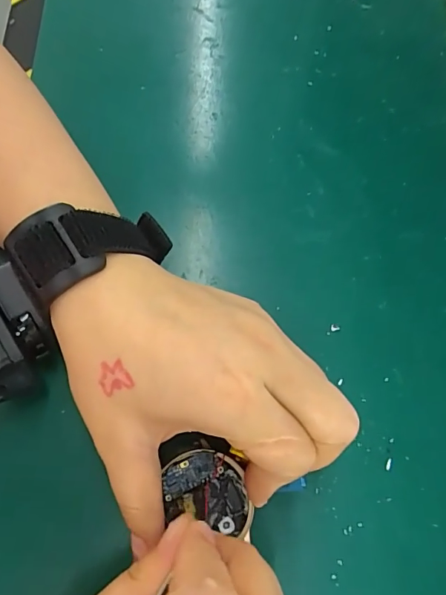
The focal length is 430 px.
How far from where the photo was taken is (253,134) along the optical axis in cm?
26.7

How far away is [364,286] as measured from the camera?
0.233 metres

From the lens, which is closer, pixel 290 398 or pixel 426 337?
pixel 290 398

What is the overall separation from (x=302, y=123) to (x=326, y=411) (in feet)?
0.624

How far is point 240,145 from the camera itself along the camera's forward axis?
0.267m

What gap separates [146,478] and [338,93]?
0.827 ft

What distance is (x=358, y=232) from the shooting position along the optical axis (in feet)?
0.804

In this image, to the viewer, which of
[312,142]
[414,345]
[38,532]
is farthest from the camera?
[312,142]

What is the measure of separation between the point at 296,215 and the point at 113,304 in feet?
0.422

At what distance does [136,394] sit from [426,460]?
14.3 centimetres

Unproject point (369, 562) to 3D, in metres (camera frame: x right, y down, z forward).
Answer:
(0.064, 0.117, 0.187)

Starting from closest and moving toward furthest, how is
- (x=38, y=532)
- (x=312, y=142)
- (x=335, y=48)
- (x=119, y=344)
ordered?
1. (x=119, y=344)
2. (x=38, y=532)
3. (x=312, y=142)
4. (x=335, y=48)

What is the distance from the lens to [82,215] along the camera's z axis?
176 mm

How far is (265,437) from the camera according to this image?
0.497 feet

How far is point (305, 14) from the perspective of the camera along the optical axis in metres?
0.304

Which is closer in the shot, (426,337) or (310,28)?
(426,337)

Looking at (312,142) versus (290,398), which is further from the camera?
(312,142)

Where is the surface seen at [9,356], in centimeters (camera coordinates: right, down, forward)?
(-8.5, 2.4, 17.1)

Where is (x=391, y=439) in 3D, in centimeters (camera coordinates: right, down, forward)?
(8.1, 6.8, 20.7)

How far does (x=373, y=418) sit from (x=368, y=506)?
0.040 meters

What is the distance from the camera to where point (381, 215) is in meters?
0.250

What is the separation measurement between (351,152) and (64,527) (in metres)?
0.258

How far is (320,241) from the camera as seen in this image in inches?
9.61
